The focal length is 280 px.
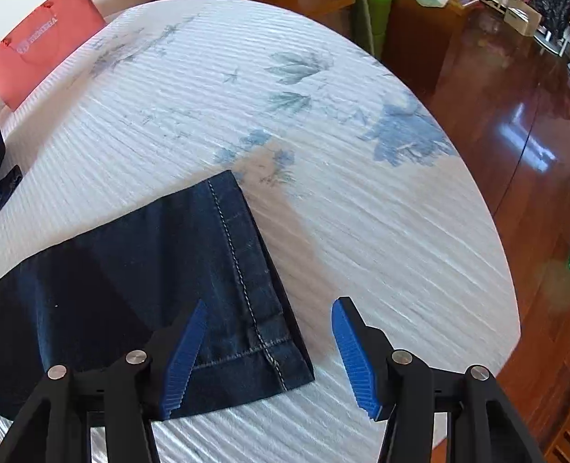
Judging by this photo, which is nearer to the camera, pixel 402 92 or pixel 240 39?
pixel 402 92

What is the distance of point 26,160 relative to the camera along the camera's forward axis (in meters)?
0.253

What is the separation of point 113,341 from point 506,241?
1.183 metres

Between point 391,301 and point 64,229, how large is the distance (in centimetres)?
26.2

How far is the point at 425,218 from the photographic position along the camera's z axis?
16.5 centimetres

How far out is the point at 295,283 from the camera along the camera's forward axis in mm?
161

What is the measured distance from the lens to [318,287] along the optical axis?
0.521 ft

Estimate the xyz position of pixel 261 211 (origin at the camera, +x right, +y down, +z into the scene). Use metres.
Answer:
(-0.015, -0.012, 0.180)

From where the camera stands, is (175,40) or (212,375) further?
(175,40)

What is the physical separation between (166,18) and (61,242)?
0.365m

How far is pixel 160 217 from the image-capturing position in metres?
0.187

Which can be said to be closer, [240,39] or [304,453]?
[304,453]

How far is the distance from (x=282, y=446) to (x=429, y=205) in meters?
0.171

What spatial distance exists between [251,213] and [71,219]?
168 millimetres

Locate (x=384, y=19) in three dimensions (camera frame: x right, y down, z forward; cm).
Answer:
(42.0, -85.6, 86.8)

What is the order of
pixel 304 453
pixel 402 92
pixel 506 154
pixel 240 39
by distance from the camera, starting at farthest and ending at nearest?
pixel 506 154
pixel 240 39
pixel 402 92
pixel 304 453

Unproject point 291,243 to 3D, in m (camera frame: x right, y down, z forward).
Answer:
(0.004, 0.007, 0.170)

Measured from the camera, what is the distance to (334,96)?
21.0cm

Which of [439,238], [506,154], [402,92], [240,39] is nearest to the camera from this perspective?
[439,238]

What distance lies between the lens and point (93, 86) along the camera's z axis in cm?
27.8

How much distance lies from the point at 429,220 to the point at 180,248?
160 millimetres

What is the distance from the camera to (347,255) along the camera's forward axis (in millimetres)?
163

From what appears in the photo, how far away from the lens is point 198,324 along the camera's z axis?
0.102 metres
